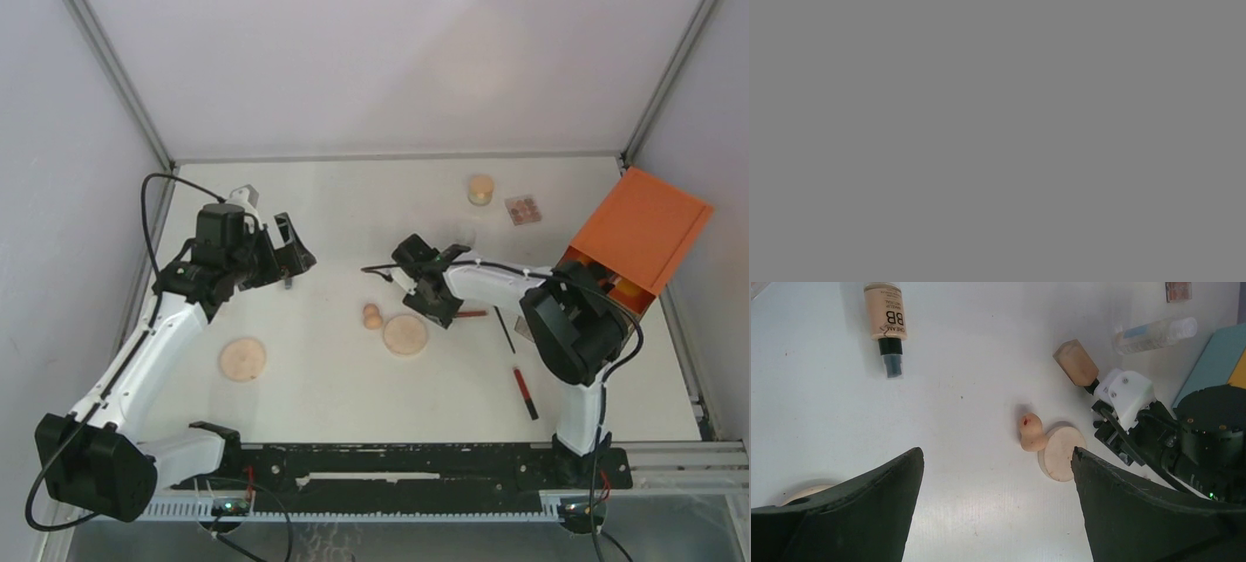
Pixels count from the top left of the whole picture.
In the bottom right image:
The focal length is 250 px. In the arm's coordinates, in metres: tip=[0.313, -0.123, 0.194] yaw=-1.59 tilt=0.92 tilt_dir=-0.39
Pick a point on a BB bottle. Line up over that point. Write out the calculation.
BB bottle: pixel (886, 323)
Spot straight below the gripper: (935, 430)
Error right in the picture ≈ -0.054 m
Error up in the picture ≈ 0.114 m
Picture right, in the arm's axes = (cos(yaw), sin(yaw)) = (cos(-1.59), sin(-1.59)) = (-0.019, -1.000)
Picture up, in the arm's axes = (-sin(yaw), cos(yaw)) = (1.000, -0.019)
Move = error right * picture right + error up * picture up = -0.054 * (-0.019, -1.000) + 0.114 * (1.000, -0.019) = (0.115, 0.052) m
Target = tip + move = (0.313, -0.123) + (0.115, 0.052) = (0.428, -0.071) m
Length of the move = sqrt(0.115^2 + 0.052^2) = 0.126 m
Already lined up (within 0.02 m)? 0.126 >= 0.02, so no
